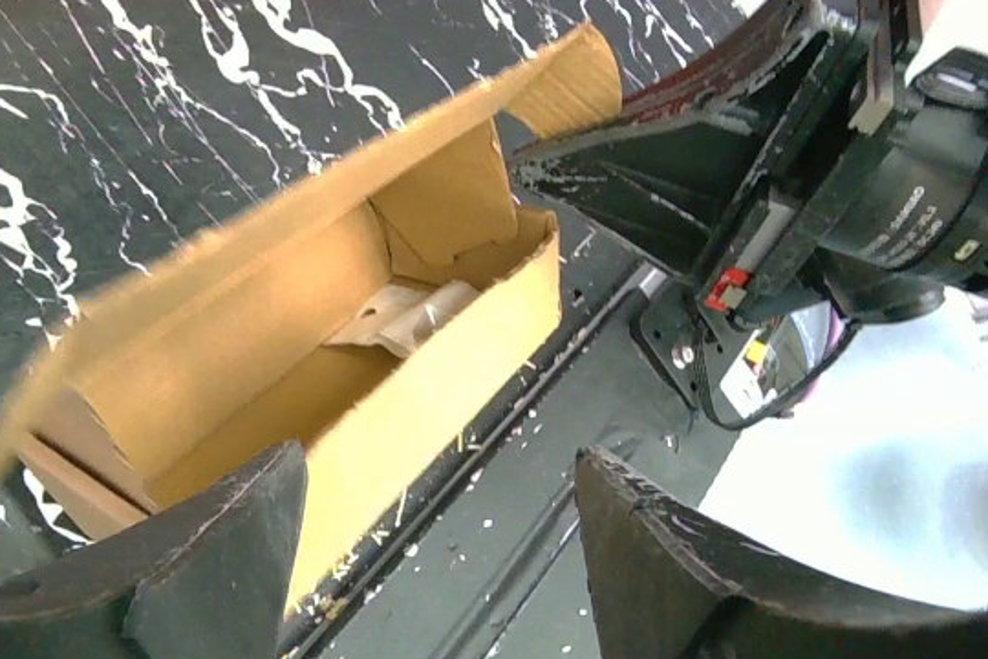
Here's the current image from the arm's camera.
How far does the arm still need to advance before the fingertips are even with the cardboard at [216, 357]? 10 cm
Does reaching the cardboard at [216, 357] mean moving the hand left or right? Left
